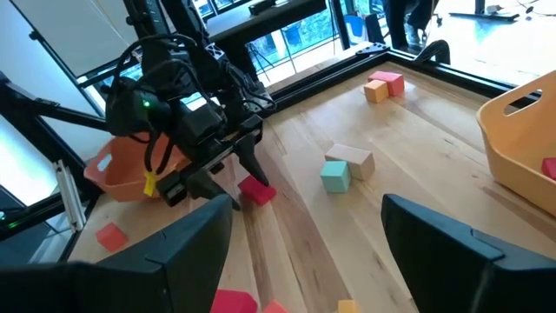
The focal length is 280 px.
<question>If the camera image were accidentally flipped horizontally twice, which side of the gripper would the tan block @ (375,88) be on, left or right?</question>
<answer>right</answer>
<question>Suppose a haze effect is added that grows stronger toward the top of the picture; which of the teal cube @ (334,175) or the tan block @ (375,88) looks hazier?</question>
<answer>the tan block</answer>
